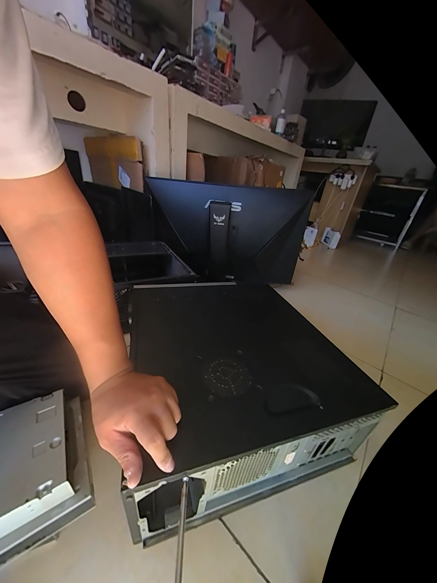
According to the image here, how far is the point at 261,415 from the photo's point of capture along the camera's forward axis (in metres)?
0.300

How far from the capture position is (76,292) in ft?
0.796

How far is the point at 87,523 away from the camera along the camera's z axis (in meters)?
0.305

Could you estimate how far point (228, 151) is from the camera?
124.1 centimetres

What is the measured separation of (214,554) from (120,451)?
0.230 meters

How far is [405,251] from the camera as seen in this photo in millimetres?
1946

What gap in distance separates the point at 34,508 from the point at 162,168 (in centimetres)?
102.4

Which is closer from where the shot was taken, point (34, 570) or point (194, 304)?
point (34, 570)

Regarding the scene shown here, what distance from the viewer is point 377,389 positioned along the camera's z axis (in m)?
0.355

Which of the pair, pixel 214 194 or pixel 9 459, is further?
pixel 214 194

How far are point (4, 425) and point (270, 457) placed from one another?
1.242ft

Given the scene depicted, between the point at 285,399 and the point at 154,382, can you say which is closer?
the point at 154,382

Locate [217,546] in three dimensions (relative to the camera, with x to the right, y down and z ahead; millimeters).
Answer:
(-1, 365, 300)

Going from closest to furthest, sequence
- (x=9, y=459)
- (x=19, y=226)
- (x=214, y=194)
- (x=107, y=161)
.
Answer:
(x=19, y=226) < (x=9, y=459) < (x=214, y=194) < (x=107, y=161)

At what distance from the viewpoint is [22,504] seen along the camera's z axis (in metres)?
0.234

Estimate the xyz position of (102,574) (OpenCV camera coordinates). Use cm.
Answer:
(-15.0, 36.5, 27.0)

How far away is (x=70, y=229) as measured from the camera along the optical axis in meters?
0.235

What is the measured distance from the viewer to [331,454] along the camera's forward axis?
1.308 ft

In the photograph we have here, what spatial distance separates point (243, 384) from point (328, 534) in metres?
0.257

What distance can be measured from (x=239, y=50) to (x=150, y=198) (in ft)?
4.280

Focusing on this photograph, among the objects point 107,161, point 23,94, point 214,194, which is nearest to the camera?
point 23,94

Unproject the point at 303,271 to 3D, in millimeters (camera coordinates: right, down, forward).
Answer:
(500, -117, 1237)

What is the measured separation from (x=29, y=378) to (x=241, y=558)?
406mm
